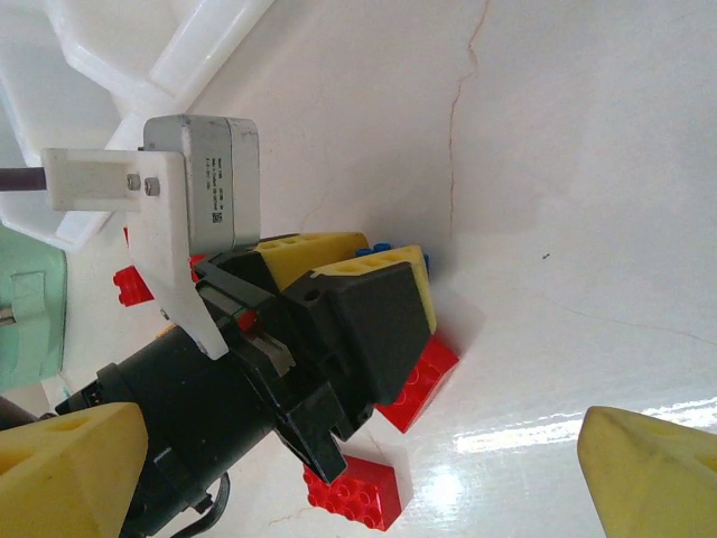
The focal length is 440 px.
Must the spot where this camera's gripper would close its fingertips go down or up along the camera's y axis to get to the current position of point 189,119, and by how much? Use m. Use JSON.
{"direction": "up", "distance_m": 0.076}

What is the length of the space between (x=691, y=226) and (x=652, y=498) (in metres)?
0.125

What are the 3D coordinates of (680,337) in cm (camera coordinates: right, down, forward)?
(12.4, 2.6, 16.7)

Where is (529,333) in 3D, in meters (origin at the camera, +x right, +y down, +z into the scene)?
(0.080, 0.030, 0.203)

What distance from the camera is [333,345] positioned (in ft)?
0.508

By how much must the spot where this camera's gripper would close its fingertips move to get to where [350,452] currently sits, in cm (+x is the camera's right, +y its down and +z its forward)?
(-0.6, 8.9, 20.1)

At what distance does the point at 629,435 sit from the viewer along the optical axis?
78mm

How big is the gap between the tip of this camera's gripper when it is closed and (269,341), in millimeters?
63

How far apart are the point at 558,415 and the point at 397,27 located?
200 mm

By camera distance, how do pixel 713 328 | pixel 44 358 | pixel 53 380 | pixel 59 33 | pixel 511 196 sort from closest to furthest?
pixel 713 328 < pixel 511 196 < pixel 59 33 < pixel 44 358 < pixel 53 380

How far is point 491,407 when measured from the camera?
22.3cm

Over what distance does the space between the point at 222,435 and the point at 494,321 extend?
13.3 cm

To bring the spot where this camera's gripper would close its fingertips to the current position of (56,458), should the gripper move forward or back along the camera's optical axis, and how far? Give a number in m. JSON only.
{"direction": "back", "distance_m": 0.025}

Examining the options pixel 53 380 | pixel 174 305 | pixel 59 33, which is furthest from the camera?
pixel 53 380

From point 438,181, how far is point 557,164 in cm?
5.5

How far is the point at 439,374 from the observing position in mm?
210

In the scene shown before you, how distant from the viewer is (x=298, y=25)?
0.248 metres

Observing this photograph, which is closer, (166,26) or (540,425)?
(540,425)

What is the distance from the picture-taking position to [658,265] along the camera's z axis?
0.167 meters

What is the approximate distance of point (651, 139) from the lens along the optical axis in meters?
0.160

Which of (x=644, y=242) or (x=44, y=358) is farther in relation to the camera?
(x=44, y=358)

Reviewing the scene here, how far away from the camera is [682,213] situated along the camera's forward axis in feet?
0.522

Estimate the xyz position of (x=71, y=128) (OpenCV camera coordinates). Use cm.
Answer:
(-23.1, -11.4, 35.4)

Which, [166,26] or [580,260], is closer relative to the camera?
[580,260]

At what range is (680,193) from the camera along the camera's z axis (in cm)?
15.8

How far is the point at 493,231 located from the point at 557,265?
3.2 centimetres

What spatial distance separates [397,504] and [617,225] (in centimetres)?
20.8
